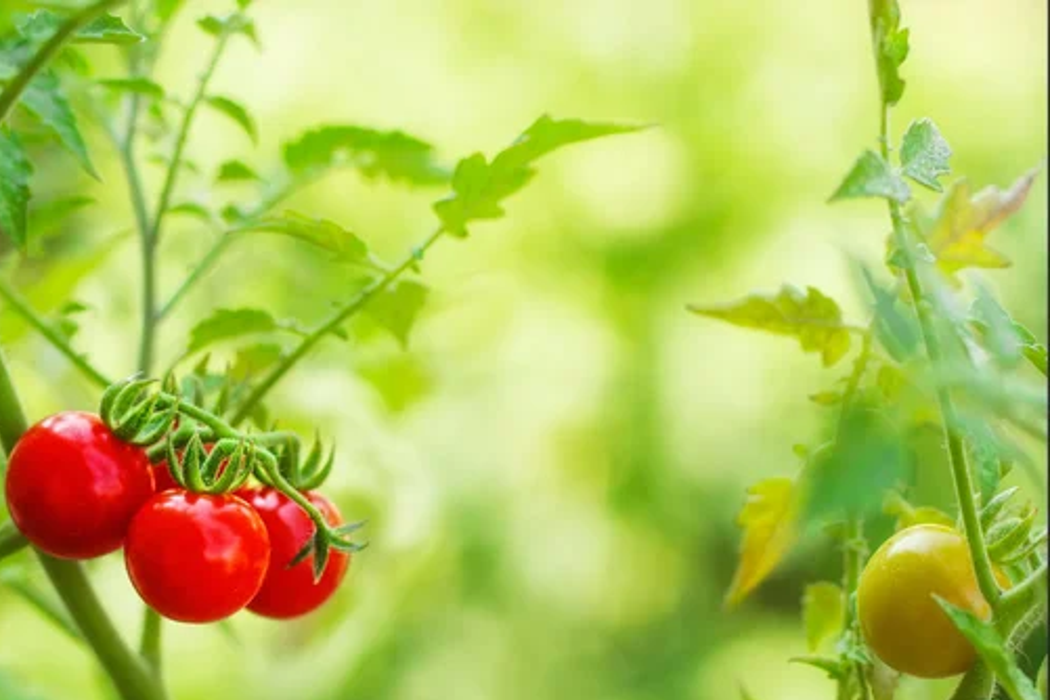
real length of the green leaf located at column 510, row 170?
4cm
What is the true length of the tomato cluster located at column 166, row 525, not its size in pixels?
6cm
Compute the real length of the green stem located at column 327, row 330.
5cm
Wider than 1cm? I mean the red cherry tomato located at column 76, row 485. Write 1 for yes and 0 for no.
1
